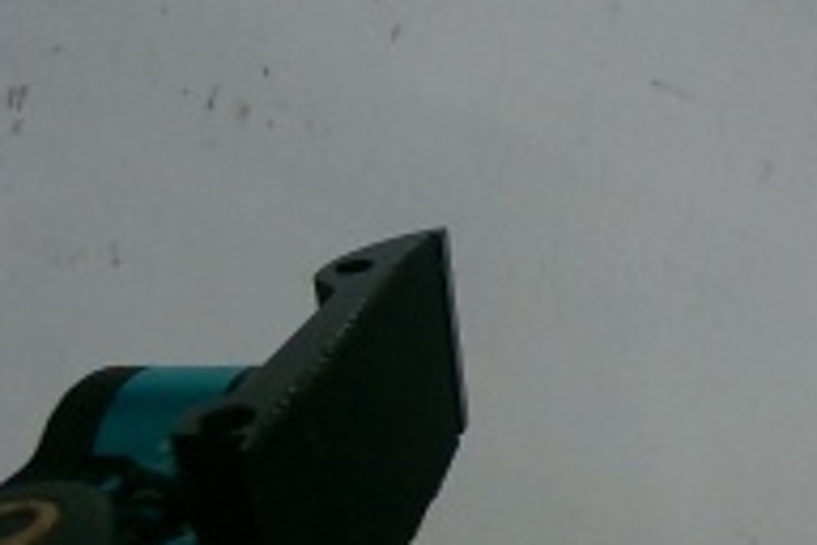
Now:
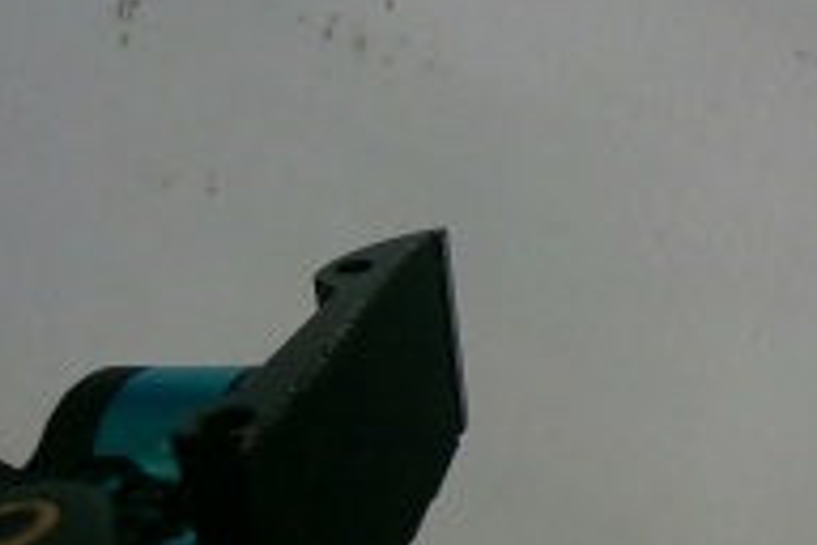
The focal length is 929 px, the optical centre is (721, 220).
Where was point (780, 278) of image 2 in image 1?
[662, 295]
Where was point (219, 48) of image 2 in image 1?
[109, 127]
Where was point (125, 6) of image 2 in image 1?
[14, 95]
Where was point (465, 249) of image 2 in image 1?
hidden
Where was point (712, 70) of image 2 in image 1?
[576, 106]
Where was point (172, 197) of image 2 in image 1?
[79, 272]
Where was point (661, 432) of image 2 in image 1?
[566, 450]
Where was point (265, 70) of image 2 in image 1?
[155, 144]
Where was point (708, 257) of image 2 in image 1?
[592, 281]
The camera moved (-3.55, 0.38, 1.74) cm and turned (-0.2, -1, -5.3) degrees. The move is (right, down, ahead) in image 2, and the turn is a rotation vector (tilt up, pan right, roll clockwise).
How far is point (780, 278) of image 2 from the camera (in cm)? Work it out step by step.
Same point in image 1: (662, 295)
Lens distortion: small
With the camera's turn undone = (662, 295) rotated by (0.2, 1, 5.3) degrees = (672, 287)
Shift in x = 672 - 780 = -108 px
Pixels from centre = 672 - 721 = -49 px
Depth = (focal length * move right - pixels from centre * move ahead) / shift = (929 * (-3.55) - (-49) * 1.74) / (-108) = (-3297.95 - (-85.26)) / (-108) = -3212.69 / (-108) = 29.7 cm
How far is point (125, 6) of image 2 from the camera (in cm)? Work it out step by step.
Same point in image 1: (14, 95)
Lens distortion: too large to triangulate
Depth: about 28.8 cm
